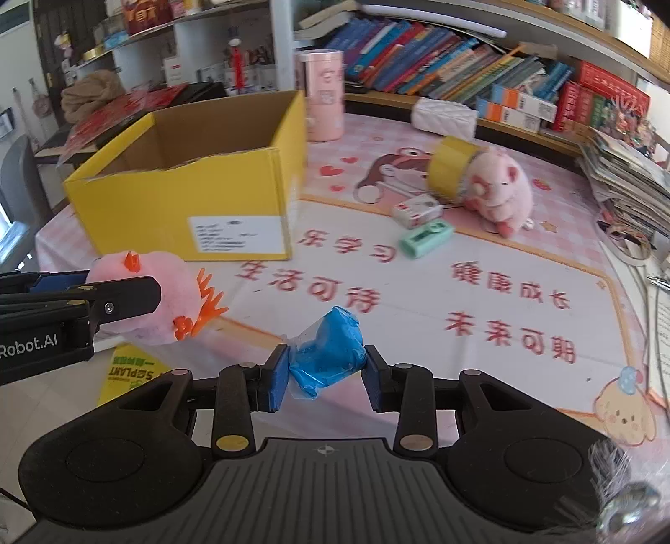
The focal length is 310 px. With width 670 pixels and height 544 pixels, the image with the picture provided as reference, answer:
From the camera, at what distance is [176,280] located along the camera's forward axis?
177 millimetres

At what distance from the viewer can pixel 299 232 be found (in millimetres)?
332

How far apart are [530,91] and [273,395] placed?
29.47 inches

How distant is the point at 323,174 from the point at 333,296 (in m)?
0.22

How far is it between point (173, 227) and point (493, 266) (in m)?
0.32

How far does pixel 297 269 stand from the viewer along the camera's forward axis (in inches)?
11.58

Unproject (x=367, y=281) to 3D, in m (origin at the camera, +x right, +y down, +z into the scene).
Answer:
(0.039, 0.003, 0.281)

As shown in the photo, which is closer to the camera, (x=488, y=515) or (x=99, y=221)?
(x=488, y=515)

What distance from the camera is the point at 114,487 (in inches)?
1.45

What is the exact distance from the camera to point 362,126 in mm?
564

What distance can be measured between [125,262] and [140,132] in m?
0.32

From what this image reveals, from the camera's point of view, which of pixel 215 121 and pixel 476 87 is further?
pixel 476 87

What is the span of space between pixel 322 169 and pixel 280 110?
106mm

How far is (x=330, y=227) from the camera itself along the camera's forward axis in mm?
337

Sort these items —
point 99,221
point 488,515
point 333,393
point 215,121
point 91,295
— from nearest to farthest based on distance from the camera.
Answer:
point 488,515 → point 91,295 → point 333,393 → point 99,221 → point 215,121

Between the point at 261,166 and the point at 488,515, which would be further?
the point at 261,166

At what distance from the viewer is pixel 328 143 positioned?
50.2 centimetres

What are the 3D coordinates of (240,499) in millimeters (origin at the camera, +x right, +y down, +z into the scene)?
(-14, 37, 41)

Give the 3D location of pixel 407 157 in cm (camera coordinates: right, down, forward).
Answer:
(13.2, -19.3, 46.1)

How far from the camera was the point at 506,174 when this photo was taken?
0.27m

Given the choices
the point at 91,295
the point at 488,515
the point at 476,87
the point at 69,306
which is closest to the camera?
the point at 488,515

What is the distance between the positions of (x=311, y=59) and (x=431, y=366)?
45.6cm

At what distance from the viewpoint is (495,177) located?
267mm
